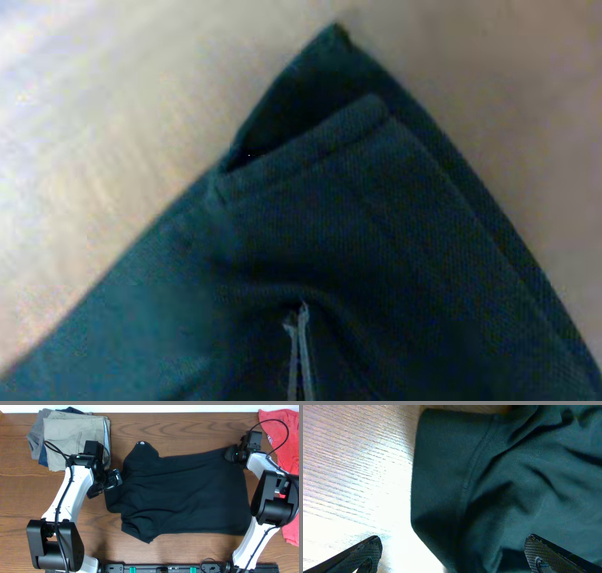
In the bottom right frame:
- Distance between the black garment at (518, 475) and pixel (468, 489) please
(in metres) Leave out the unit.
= 0.066
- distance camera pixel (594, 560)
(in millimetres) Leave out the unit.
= 280
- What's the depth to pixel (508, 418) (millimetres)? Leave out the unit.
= 162
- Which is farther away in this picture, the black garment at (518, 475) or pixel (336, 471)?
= black garment at (518, 475)
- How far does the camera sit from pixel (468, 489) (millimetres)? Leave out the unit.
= 191
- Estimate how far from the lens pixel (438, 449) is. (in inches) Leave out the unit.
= 6.6
